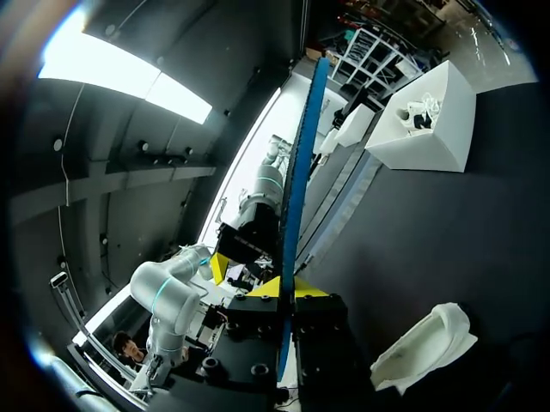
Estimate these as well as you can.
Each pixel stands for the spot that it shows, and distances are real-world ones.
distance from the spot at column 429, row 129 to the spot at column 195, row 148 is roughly 4.335 m
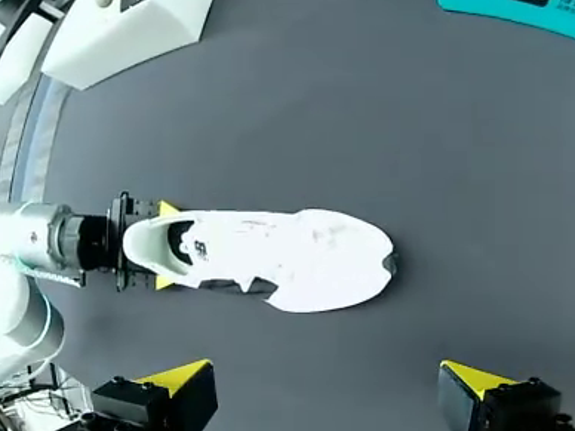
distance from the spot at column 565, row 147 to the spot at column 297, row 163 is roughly 0.346 m
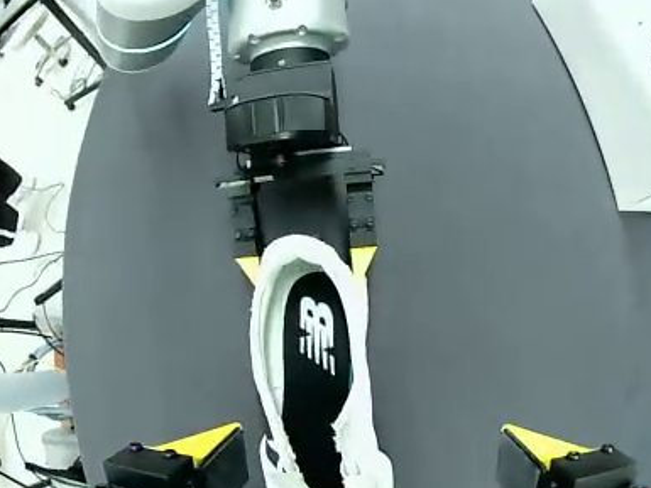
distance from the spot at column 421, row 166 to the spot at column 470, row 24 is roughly 0.254 m
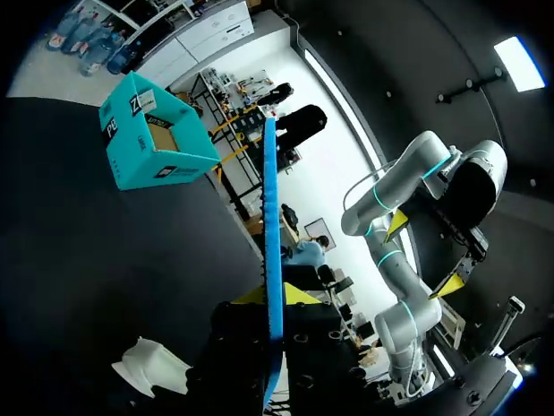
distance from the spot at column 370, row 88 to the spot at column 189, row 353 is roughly 3.621 m
